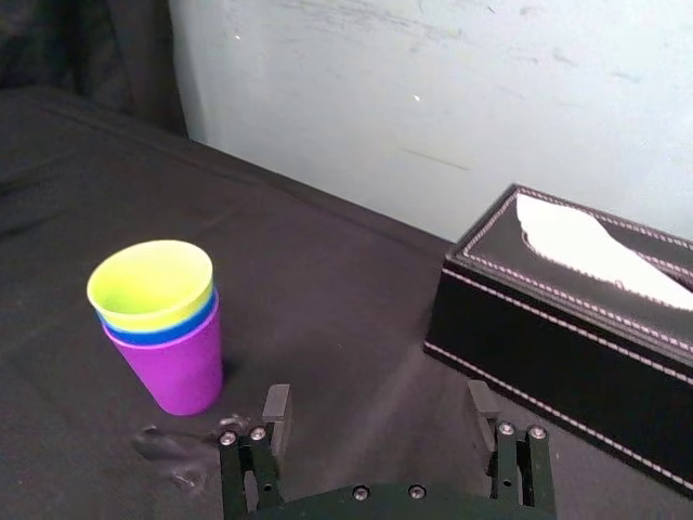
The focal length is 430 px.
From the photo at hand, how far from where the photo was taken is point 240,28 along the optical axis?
2.636 feet

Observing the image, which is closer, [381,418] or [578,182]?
[381,418]

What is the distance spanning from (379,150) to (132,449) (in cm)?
61.5

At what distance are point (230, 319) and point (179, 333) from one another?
12.6 centimetres

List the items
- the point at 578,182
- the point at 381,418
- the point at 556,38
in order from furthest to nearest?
the point at 578,182
the point at 556,38
the point at 381,418

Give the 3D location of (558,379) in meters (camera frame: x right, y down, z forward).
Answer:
(0.130, 0.071, 0.265)

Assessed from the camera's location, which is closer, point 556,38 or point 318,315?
point 318,315

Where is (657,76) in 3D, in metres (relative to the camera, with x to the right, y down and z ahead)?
(0.344, -0.213, 0.473)

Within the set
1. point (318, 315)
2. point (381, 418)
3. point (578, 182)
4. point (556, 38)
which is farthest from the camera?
point (578, 182)

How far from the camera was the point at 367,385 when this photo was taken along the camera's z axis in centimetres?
30.7

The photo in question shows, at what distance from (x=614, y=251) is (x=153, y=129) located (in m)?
0.623

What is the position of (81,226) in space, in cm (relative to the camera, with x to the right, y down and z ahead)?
(-27.9, -4.1, 44.0)

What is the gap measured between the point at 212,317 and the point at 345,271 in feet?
0.577

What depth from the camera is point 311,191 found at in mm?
511

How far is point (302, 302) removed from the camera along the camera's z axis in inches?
14.47

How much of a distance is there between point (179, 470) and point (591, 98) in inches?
22.96

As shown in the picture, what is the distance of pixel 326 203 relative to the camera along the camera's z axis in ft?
1.615

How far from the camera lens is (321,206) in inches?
19.13

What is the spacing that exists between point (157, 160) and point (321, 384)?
1.347ft

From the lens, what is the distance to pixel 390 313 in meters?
0.361

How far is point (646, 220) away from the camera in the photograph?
0.551 meters

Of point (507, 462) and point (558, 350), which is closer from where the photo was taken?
point (507, 462)

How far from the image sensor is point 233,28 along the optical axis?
32.07 inches
